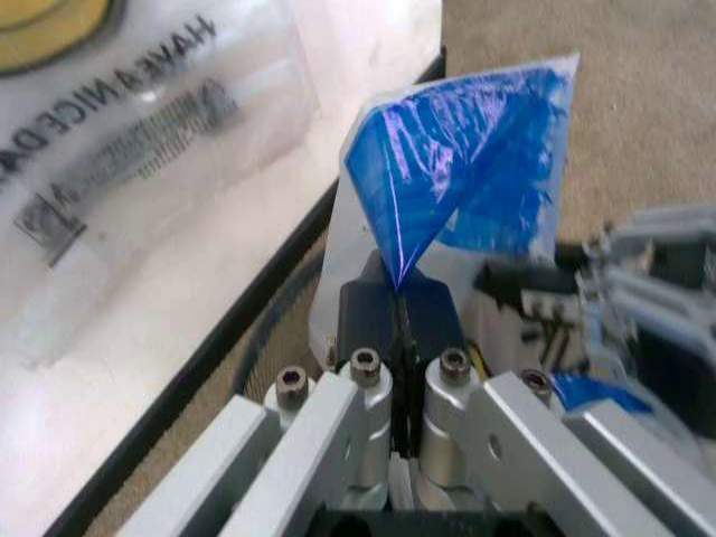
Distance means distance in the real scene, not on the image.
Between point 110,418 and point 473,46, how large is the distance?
30.86 inches

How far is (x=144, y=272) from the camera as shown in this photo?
1.303 feet

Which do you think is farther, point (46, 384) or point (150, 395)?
point (150, 395)

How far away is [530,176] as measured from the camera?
0.434 feet

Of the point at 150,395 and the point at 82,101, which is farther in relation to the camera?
the point at 150,395

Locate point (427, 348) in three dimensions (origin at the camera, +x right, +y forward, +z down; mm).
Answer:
(19, 98, 16)

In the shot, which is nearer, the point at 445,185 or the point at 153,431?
the point at 445,185

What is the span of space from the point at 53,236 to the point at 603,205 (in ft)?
2.246

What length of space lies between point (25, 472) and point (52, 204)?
0.254 meters

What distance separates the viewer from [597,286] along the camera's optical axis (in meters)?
0.162

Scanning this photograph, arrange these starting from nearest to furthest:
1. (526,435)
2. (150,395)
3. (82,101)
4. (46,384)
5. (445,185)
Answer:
(526,435), (445,185), (82,101), (46,384), (150,395)

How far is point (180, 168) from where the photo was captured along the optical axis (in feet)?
1.112

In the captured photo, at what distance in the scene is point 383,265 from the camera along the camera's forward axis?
129mm

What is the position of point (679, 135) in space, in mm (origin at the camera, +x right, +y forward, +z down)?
(517, 579, -162)

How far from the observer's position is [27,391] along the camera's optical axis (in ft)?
1.165

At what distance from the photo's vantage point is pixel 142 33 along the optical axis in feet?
0.870

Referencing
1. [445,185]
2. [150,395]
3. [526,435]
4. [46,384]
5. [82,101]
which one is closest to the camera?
[526,435]

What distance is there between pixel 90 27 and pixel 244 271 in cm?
30.4

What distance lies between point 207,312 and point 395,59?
1.343 ft

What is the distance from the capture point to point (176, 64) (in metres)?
0.289

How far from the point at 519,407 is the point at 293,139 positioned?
354 mm

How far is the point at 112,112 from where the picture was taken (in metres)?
0.284

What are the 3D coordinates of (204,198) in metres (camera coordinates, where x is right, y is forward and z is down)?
(-0.157, 0.374, -0.056)
